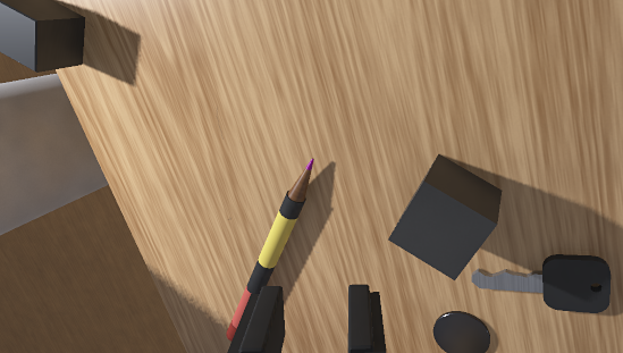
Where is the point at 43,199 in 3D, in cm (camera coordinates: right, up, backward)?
(-16.6, -1.4, -30.2)

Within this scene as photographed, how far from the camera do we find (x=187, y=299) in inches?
10.33

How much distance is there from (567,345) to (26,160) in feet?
1.001

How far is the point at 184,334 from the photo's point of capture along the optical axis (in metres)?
0.277

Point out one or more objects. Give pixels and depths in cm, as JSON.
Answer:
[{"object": "pen", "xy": [274, 243], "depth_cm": 20.6}, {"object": "coin", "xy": [462, 335], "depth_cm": 18.9}, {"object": "cube", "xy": [39, 32], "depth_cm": 19.9}, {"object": "key", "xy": [558, 283], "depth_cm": 15.9}, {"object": "block", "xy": [448, 217], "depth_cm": 14.3}]

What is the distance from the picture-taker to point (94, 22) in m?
0.214

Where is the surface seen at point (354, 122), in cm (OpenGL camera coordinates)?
(1.8, 2.2, -17.5)

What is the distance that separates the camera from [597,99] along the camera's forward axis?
0.437 feet

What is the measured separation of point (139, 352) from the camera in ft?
6.165

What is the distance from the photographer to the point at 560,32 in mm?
131

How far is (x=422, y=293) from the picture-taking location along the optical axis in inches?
7.55

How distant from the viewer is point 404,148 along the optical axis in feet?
0.557

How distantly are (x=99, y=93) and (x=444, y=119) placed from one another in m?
0.169

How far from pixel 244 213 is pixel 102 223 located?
159.8 cm

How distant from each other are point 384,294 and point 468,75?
0.106 meters

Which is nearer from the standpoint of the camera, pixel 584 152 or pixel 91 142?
pixel 584 152
